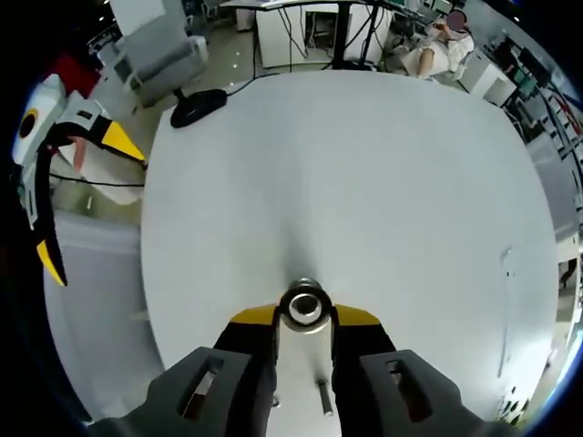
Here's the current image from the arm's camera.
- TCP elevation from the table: 70 millimeters
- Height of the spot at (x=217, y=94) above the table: 21 millimeters
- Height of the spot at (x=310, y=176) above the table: 0 millimeters
